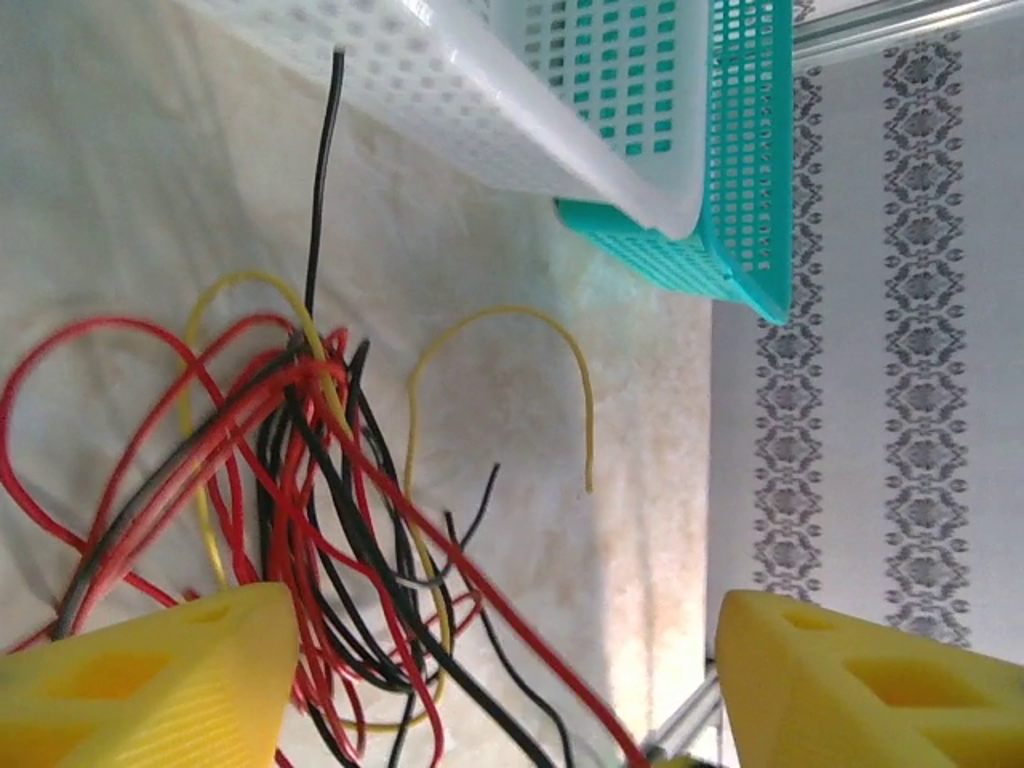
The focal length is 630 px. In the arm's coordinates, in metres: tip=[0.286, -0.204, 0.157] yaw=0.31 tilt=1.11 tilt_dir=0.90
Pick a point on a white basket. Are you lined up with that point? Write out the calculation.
White basket: pixel (528, 87)
Where the gripper would land if it went straight down: (58, 532)
Gap right in the image ≈ 0.063 m
Gap up in the image ≈ 0.122 m
Image right, in the arm's axes = (cos(yaw), sin(yaw)) = (cos(0.31), sin(0.31)) = (0.952, 0.305)
Image up, in the arm's axes = (-sin(yaw), cos(yaw)) = (-0.305, 0.952)
Move = gap right × image right + gap up × image up = 0.063 × (0.952, 0.305) + 0.122 × (-0.305, 0.952) = (0.023, 0.135) m
Goal = tip + move = (0.286, -0.204) + (0.023, 0.135) = (0.309, -0.069) m
Distance to move = √(0.023² + 0.135²) = 0.137 m
Lined up (within 0.02 m)? 0.137 ≥ 0.02, so no
